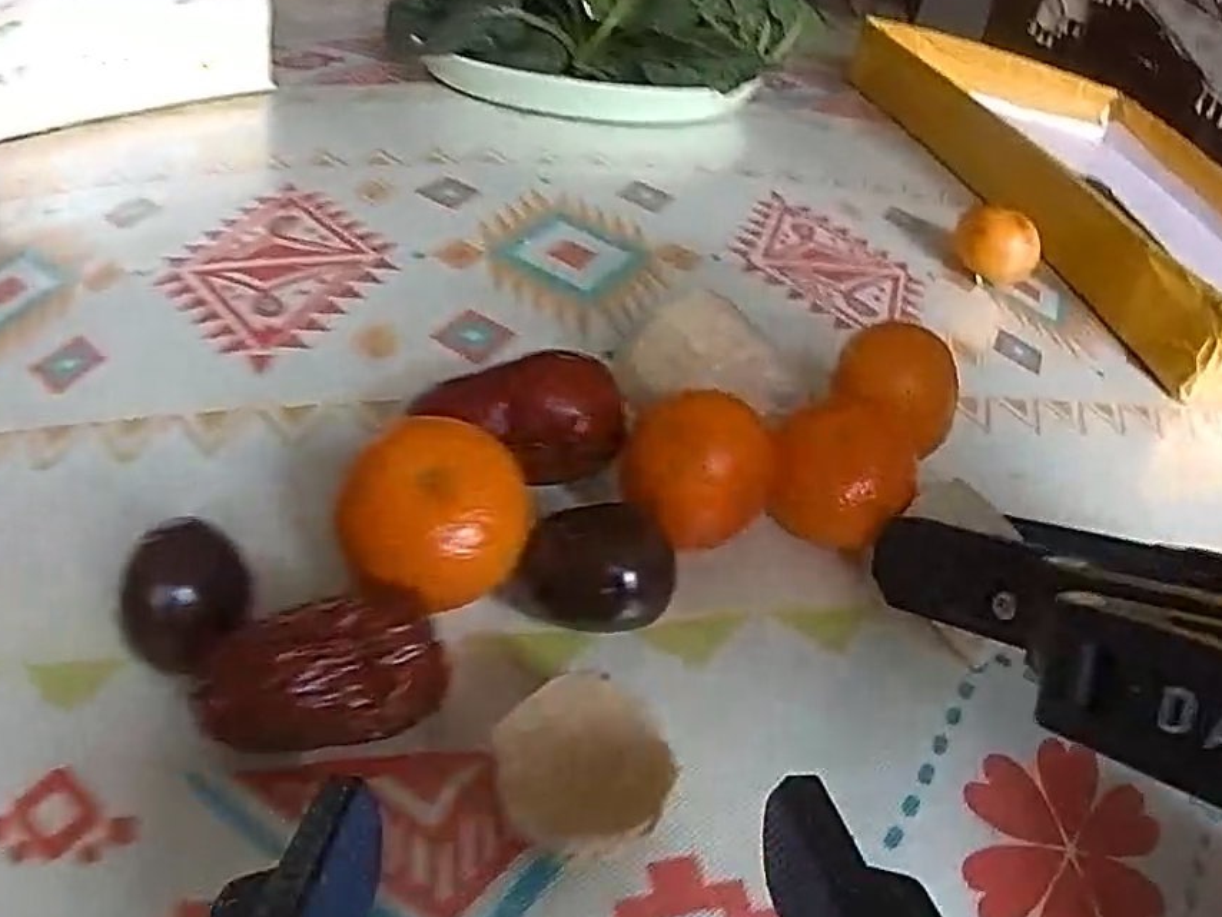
Q: Asked to hand over the left-hand one of the two as seen in the picture, which would you give, the pale round chunk or the wrinkled red date?
A: The wrinkled red date
Q: If x increases rightward in the image, is the image x of the pale round chunk minus the image x of the wrinkled red date positive or negative?
A: Positive
